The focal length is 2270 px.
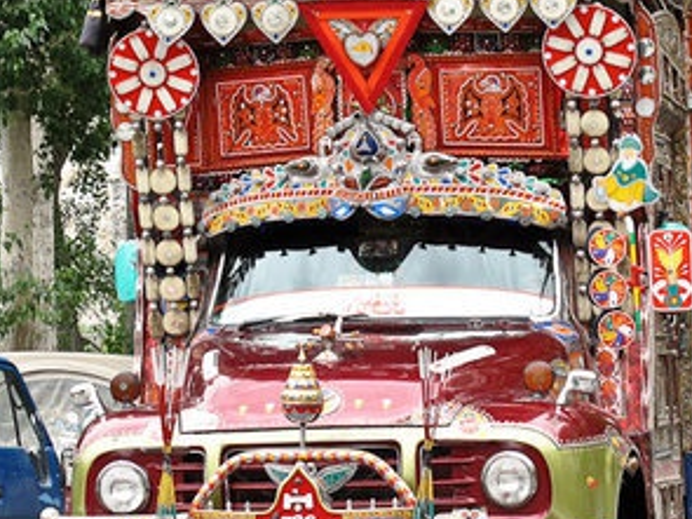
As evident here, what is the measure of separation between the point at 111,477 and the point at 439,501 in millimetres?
1170

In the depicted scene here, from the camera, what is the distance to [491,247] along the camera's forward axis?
30.3 ft

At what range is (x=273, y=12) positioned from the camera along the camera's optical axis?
31.1 feet

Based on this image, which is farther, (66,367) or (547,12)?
(66,367)

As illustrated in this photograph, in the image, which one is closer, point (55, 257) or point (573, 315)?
point (573, 315)

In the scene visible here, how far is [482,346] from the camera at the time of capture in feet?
28.5

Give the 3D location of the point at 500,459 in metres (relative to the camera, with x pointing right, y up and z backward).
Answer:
(0.53, -0.68, -7.76)

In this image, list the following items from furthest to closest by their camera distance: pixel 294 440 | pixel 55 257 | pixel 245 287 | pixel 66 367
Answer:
pixel 55 257
pixel 66 367
pixel 245 287
pixel 294 440

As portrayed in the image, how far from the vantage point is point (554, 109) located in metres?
9.39

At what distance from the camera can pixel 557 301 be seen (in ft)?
29.9

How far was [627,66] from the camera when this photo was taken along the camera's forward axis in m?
9.04

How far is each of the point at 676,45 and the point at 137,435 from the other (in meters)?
3.38

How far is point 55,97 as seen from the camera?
27058mm

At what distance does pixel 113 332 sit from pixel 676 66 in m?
22.9

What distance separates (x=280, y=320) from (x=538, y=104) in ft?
4.63

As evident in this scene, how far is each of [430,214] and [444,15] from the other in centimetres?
84

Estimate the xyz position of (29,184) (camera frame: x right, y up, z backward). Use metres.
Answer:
(-3.79, 0.90, -27.47)

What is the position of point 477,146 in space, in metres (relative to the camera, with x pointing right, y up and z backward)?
(0.55, 0.47, -9.42)

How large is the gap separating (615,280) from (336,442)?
1.78 meters

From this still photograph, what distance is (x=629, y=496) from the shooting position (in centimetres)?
879

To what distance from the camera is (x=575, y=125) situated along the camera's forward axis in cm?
917

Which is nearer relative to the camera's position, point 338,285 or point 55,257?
point 338,285

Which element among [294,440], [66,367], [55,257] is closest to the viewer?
[294,440]
